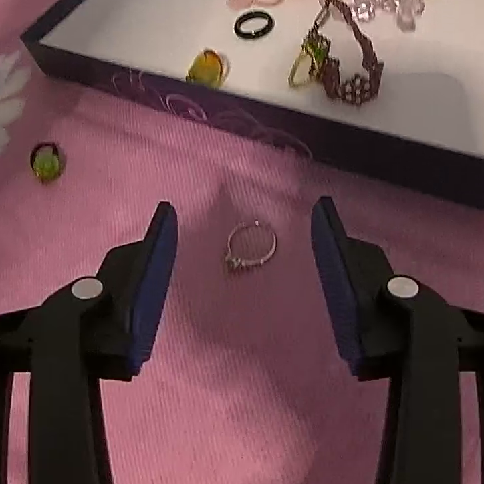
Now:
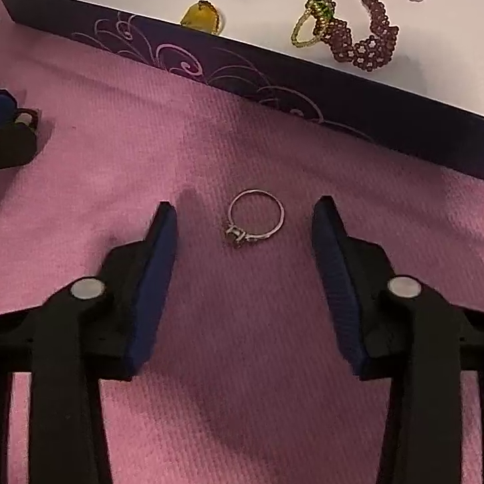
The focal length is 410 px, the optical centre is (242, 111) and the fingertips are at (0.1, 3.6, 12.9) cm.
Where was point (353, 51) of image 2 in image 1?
[341, 89]
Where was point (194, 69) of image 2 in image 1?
[199, 115]
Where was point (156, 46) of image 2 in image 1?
[166, 96]
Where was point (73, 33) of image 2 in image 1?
[95, 84]
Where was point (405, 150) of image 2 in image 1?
[390, 179]
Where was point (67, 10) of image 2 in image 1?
[88, 65]
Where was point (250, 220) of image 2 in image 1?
[247, 249]
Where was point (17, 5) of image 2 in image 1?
[45, 60]
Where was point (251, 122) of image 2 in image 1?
[249, 161]
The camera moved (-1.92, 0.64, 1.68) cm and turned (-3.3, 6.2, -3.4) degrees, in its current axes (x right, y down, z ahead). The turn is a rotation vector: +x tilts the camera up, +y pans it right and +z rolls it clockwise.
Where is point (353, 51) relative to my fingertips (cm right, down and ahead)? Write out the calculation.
Match in image 1: (341, 89)
Lens distortion: small
With the camera's turn undone = (341, 89) rotated by (3.3, -6.2, 3.4) degrees = (297, 70)
Parallax in x = 297 − 353 = -56 px
Pixels from centre = 297 − 242 = 55 px
Depth = (focal length × move right − pixels from centre × move ahead) ÷ parallax = (410 × (-1.92) − 55 × 1.68) ÷ (-56) = (-787.2 − 92.4) ÷ (-56) = -879.6 ÷ (-56) = 15.7 cm
Right of the camera ≈ 4.4 cm
Down from the camera ≈ -2.4 cm
Offset = (right, down, depth) − fingertips = (4.4, -2.4, 15.7) − (0.1, 3.6, 12.9) = (4.3, -6.0, 2.8) cm
Would the fingertips close on that exact spot? no
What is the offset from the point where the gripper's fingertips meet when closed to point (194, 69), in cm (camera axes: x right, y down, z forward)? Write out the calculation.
Match in image 1: (199, 115)
Lens distortion: small
With the camera's turn undone = (199, 115) rotated by (3.3, -6.2, 3.4) degrees = (154, 87)
Parallax in x = 154 − 194 = -40 px
Pixels from centre = 154 − 242 = -88 px
Depth = (focal length × move right − pixels from centre × move ahead) ÷ parallax = (410 × (-1.92) − (-88) × 1.68) ÷ (-40) = (-787.2 − (-147.84)) ÷ (-40) = -639.36 ÷ (-40) = 16.0 cm
Right of the camera = (x − centre x) × depth ÷ focal length = (194 − 242) × 16.0 ÷ 410 = -1.9 cm
Down from the camera = (y − centre y) × depth ÷ focal length = (69 − 111) × 16.0 ÷ 410 = -1.6 cm
Offset = (right, down, depth) − fingertips = (-1.9, -1.6, 16.0) − (0.1, 3.6, 12.9) = (-2.0, -5.2, 3.1) cm
Would the fingertips close on that exact spot? no
